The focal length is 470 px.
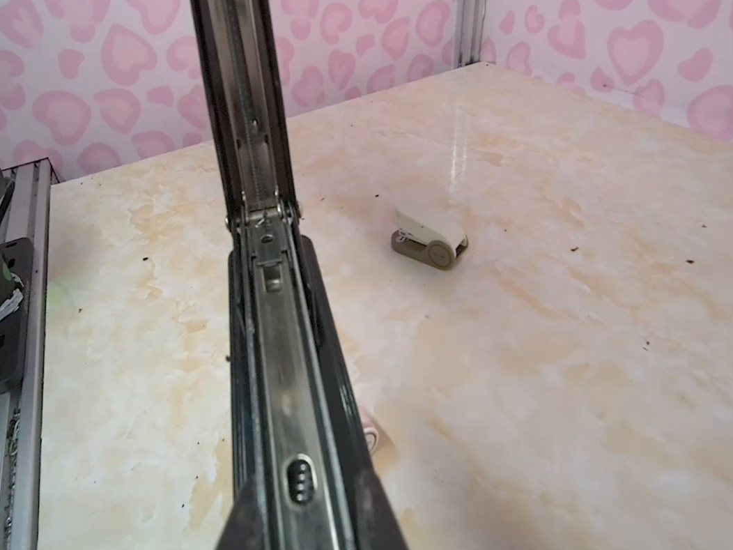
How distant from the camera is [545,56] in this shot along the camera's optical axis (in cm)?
75.1

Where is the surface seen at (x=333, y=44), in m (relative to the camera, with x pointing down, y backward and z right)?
(-0.357, -0.749, -0.057)

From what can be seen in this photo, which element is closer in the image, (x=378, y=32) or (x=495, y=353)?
(x=495, y=353)

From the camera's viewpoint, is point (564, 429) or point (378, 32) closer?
point (564, 429)

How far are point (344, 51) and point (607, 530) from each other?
707mm

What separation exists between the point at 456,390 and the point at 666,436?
11.5cm

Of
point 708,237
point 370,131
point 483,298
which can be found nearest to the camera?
point 483,298

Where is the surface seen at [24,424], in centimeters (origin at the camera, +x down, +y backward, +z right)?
(9.6, -30.2, -23.5)

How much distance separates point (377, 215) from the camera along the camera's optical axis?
474 mm

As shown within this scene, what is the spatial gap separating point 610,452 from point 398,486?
12.0cm

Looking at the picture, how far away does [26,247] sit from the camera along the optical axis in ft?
1.399

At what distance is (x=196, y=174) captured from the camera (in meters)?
0.554

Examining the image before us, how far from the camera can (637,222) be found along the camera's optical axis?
45.2 centimetres

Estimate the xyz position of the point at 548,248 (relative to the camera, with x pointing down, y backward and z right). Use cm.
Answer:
(-2.3, -42.9, 15.3)

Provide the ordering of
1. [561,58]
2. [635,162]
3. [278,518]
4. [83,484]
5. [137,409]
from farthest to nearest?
[561,58] → [635,162] → [137,409] → [83,484] → [278,518]

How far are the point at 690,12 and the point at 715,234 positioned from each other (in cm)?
29.8

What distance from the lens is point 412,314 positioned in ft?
1.224

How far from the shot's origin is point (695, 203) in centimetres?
47.1

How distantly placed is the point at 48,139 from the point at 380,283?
1.752 feet

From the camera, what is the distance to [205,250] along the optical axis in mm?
441

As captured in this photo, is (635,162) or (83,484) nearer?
(83,484)

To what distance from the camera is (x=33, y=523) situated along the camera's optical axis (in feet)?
0.844

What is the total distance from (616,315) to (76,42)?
2.209 feet
